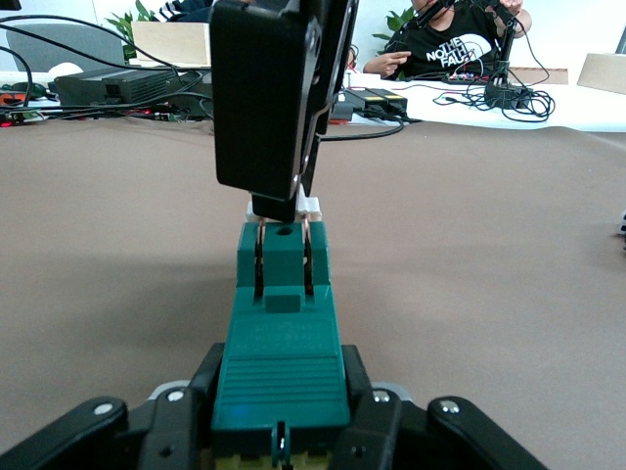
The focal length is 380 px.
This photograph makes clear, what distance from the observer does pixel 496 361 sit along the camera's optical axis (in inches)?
6.87

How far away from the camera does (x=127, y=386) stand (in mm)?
158

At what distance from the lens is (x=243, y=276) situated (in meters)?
0.17

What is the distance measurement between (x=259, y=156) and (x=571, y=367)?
16.8 centimetres

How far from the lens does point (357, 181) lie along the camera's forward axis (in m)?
0.37

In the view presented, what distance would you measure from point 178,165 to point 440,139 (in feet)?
1.14

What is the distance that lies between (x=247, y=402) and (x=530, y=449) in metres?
0.10

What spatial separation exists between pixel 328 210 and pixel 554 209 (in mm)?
197

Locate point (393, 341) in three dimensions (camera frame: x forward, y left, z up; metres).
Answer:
(0.185, -0.038, -0.050)

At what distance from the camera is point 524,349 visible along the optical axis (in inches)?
7.16

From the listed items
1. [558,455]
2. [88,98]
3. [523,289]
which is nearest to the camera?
[558,455]

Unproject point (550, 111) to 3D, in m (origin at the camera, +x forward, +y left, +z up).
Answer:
(0.725, -0.453, 0.247)

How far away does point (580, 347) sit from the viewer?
184 mm

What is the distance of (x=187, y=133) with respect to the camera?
1.701 ft

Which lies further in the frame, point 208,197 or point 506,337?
point 208,197

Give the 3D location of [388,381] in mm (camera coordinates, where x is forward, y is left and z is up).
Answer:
(164, -32, -62)

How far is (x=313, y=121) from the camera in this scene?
0.15 metres

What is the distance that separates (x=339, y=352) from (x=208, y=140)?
1.360ft

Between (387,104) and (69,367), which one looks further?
(387,104)

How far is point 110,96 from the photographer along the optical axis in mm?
610

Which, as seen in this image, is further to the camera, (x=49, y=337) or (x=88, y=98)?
(x=88, y=98)

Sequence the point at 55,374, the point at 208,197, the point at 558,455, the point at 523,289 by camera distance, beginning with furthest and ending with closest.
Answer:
the point at 208,197, the point at 523,289, the point at 55,374, the point at 558,455

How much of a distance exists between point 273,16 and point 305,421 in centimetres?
12.3
